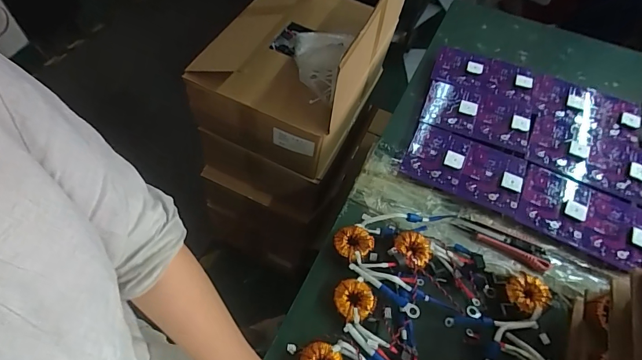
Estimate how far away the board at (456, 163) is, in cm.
69.6
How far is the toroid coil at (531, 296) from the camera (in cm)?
56.5
